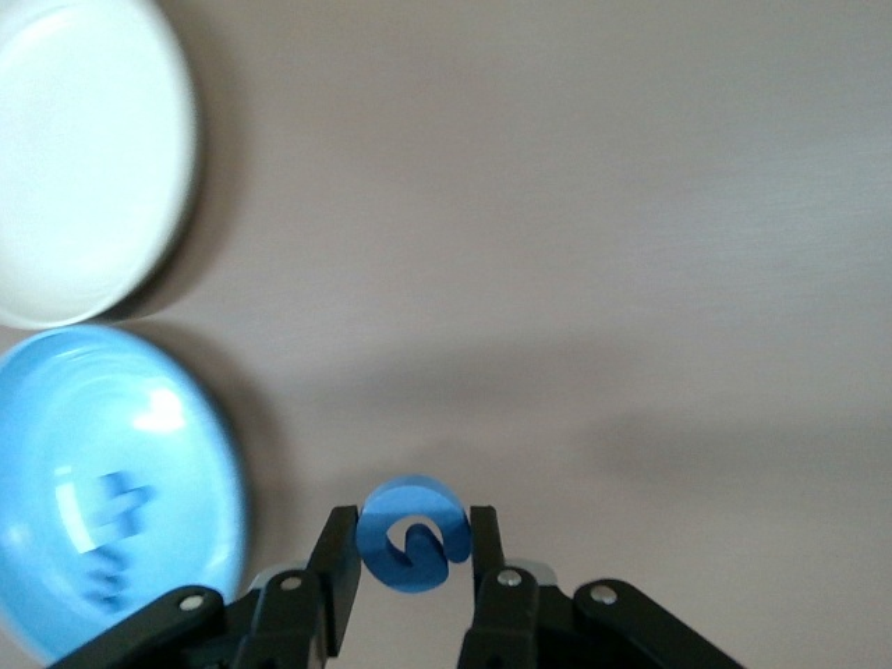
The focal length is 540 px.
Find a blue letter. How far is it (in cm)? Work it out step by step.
Location: (413, 537)
Edge pixels: (372, 572), (451, 494)
Apparent size = sqrt((451 - 372)**2 + (572 - 494)**2) = 111 px
True size ~ 3.0 cm
Distance from the camera = focal length * true size / apparent size = 540 * 3.0 / 111 = 14.6 cm
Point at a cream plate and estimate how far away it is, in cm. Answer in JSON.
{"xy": [84, 155], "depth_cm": 30.5}
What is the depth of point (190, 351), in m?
0.295
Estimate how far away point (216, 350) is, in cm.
29.1
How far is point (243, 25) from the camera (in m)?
0.276
